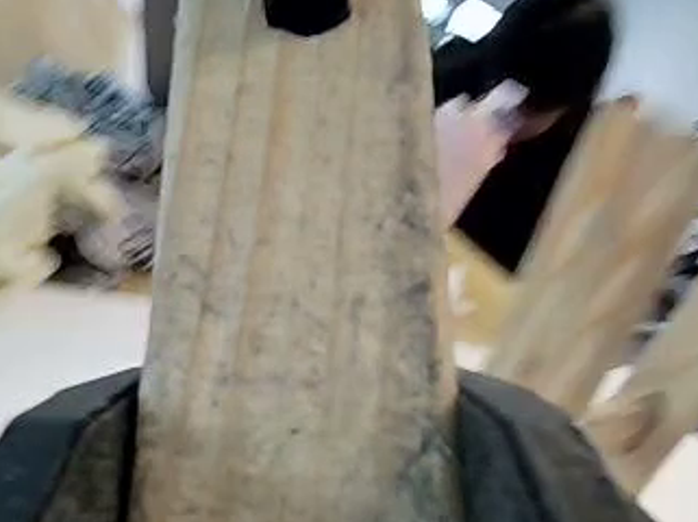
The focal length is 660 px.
the point at column 312, row 433 depth value ... 81 mm
the point at column 231, row 316 distance from the point at column 312, row 433 ... 19 mm
the point at column 203, row 277 camera distance ... 90 mm
spatial distance the point at column 170, row 244 to the point at column 203, row 277 ... 7 mm
depth order the point at column 566, row 486 vs the point at column 231, row 316 - farther ... the point at column 231, row 316
estimated depth of the point at column 170, row 244 ... 92 mm
